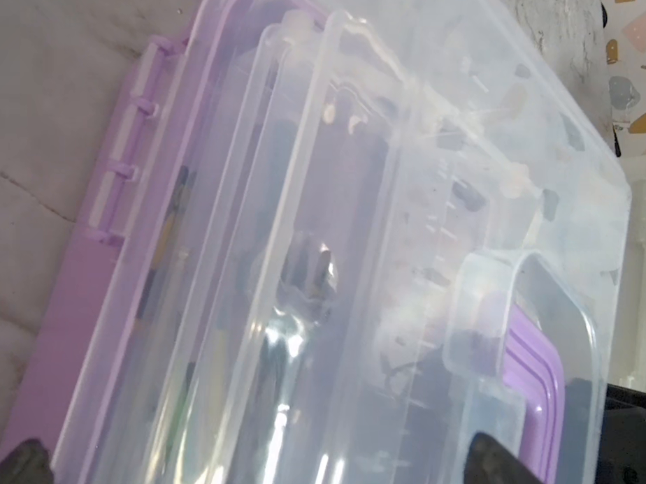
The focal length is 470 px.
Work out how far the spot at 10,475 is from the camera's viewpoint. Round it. 3 in
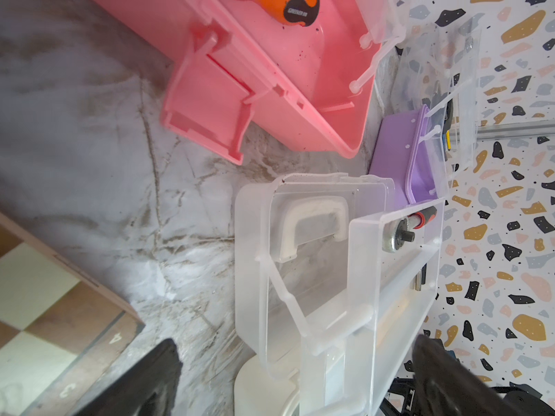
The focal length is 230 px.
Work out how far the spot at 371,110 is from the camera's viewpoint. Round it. 15 in
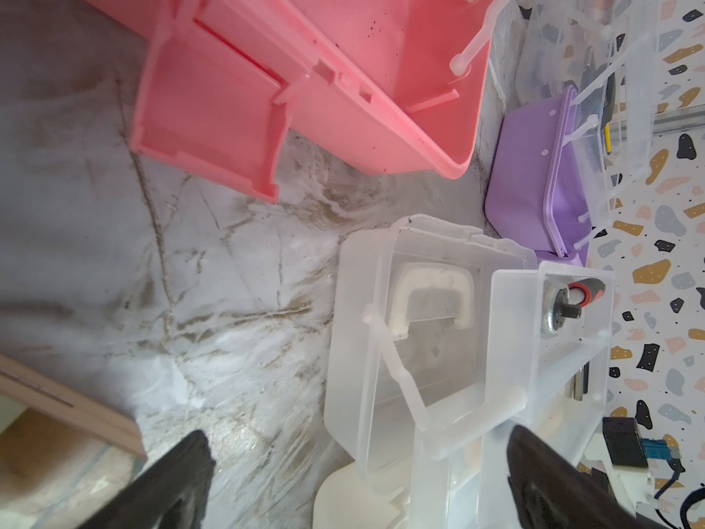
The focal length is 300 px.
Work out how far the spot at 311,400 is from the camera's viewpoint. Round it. 8 in
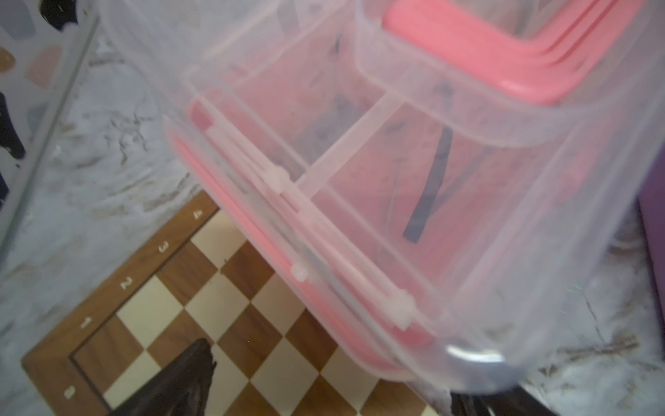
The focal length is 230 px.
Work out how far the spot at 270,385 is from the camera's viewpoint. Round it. 5 in
